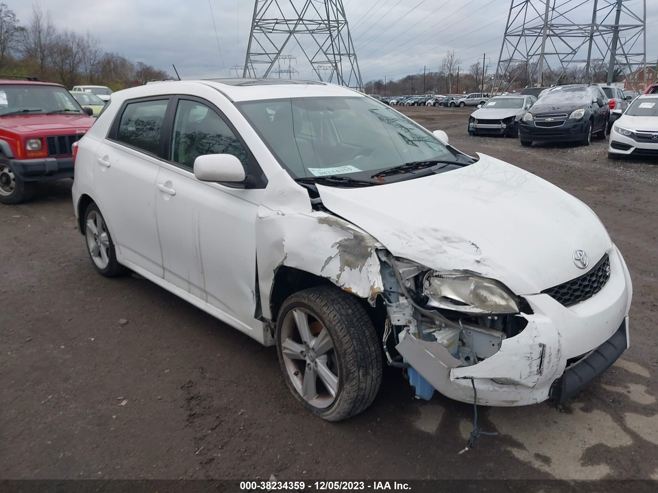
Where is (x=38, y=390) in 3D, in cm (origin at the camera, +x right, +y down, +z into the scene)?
(-184, 91, 330)

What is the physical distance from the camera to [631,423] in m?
2.85

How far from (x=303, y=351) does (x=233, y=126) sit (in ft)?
4.87

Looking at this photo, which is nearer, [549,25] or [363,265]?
[363,265]

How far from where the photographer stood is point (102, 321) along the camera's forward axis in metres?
4.28

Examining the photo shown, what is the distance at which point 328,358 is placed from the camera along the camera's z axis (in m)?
2.88

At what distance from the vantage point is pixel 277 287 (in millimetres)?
3070

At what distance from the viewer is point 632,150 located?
11.3m

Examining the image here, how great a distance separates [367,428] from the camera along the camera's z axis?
9.48 feet

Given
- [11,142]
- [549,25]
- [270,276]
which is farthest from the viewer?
[549,25]

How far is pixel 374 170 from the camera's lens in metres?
3.30

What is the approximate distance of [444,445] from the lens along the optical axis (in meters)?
2.73

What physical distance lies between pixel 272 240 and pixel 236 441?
3.61ft

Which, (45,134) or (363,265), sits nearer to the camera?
(363,265)

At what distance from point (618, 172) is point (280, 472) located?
33.8 feet

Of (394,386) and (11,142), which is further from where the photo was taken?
(11,142)

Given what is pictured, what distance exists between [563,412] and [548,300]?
0.95m

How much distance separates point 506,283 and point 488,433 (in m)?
0.79

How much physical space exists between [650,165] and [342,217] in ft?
35.9

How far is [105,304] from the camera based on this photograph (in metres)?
4.59

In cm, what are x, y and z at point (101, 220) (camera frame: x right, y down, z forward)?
(-206, -24, 473)

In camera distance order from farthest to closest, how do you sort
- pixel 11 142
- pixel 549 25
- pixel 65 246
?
pixel 549 25 → pixel 11 142 → pixel 65 246

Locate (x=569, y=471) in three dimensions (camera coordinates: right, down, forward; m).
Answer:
(1.16, 1.09, 2.52)
